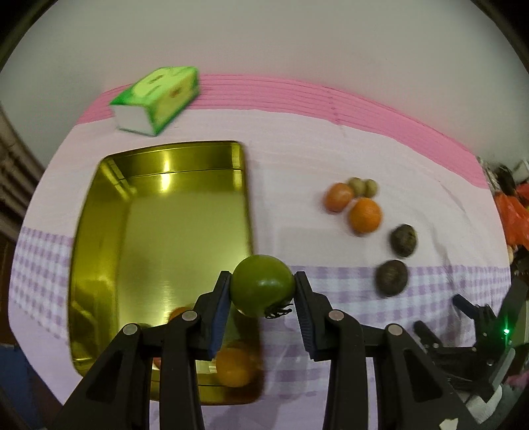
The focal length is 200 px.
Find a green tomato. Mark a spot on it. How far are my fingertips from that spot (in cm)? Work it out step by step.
Where the fingertips would meet: pixel (263, 278), depth ~ 13.1 cm
Green tomato: pixel (261, 284), depth ~ 10.0 cm
Forward = object depth - fingertip depth = 10.0 - 13.1 = -3.1 cm
Right of the fingertips ~ -0.1 cm
Down from the fingertips ~ -0.5 cm
Distance = sqrt(forward**2 + right**2 + down**2) = sqrt((-3.1)**2 + (-0.1)**2 + (-0.5)**2) = 3.1 cm
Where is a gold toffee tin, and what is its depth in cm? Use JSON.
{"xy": [158, 211], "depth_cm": 20.7}
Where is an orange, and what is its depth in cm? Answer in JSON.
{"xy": [233, 367], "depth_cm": 12.7}
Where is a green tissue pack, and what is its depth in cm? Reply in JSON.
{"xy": [157, 99], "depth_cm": 21.9}
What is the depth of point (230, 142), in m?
0.20
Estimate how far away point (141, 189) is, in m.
0.22
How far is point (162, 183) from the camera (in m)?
0.22
